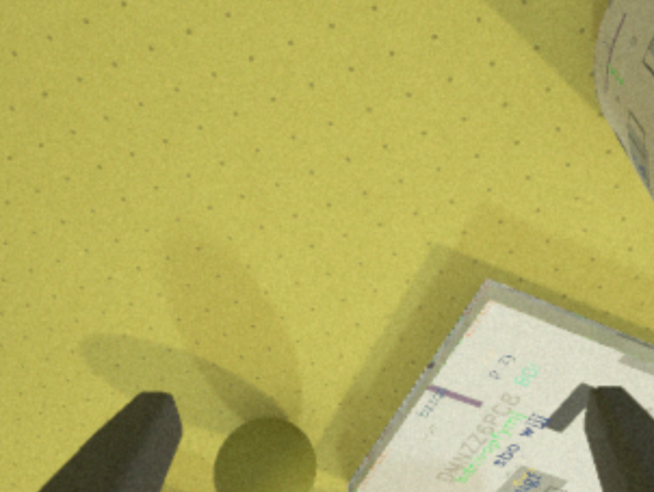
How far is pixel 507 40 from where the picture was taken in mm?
170

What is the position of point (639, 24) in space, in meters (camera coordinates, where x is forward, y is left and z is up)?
(0.132, -0.071, 0.050)

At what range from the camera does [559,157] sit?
186 millimetres

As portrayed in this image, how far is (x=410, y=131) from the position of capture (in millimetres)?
190

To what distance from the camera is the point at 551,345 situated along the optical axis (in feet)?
0.70

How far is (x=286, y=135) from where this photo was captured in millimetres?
198

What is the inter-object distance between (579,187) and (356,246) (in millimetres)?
79

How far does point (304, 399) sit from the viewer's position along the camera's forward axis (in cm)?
26.7

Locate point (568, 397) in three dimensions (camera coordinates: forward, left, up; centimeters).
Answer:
(22.6, -9.5, -6.0)

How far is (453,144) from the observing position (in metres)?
0.19

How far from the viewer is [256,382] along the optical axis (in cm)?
26.5

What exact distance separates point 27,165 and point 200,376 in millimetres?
105
